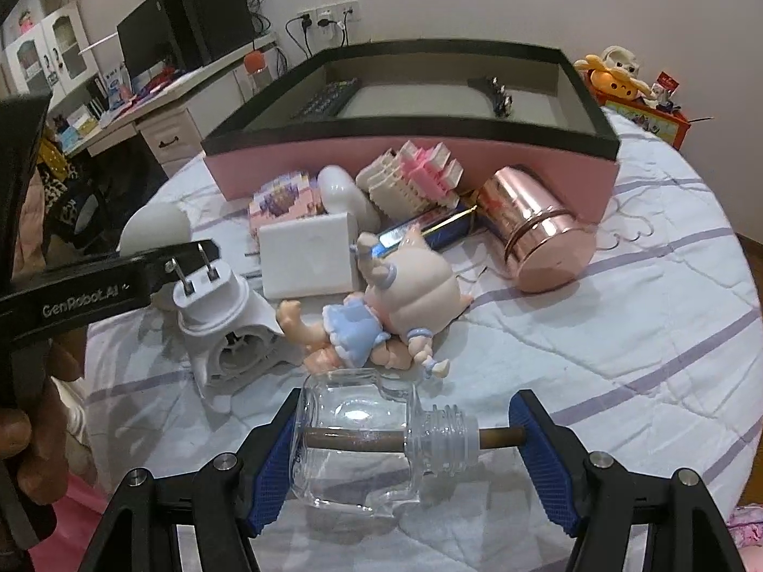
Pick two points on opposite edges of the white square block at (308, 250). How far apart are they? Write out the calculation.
Real size ~ 3.9 cm
Edge pixels: (305, 218), (314, 295)
Size in pixels = sqrt((314 - 305)**2 + (295 - 218)**2) = 78 px
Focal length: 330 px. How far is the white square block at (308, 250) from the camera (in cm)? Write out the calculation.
Distance = focal length * real size / size in pixels = 330 * 3.9 / 78 = 16.5 cm
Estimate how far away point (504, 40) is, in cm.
79.5
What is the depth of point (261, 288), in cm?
17.7
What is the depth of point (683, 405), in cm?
11.4
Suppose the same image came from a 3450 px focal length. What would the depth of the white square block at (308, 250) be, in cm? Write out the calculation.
Distance = focal length * real size / size in pixels = 3450 * 3.9 / 78 = 172.5 cm
